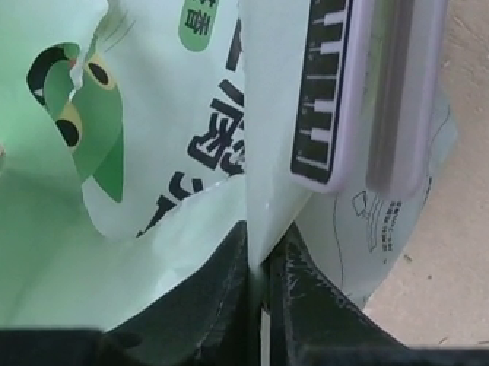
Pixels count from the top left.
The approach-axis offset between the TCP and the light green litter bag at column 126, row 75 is 6.5 cm.
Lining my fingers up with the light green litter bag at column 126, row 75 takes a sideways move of 4.8 cm to the left.
